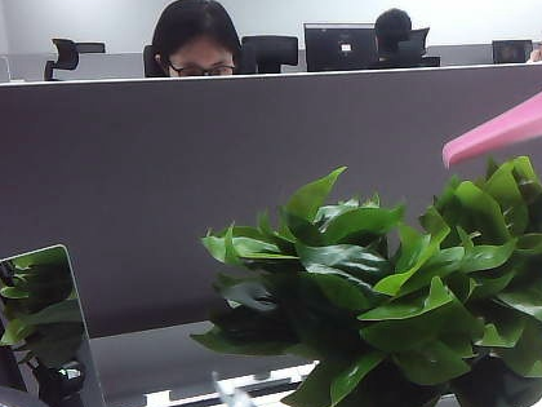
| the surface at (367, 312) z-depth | 14.0 inches |
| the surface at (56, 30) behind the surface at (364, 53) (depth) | 101.3 inches |
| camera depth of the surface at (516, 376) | 12.8 inches |
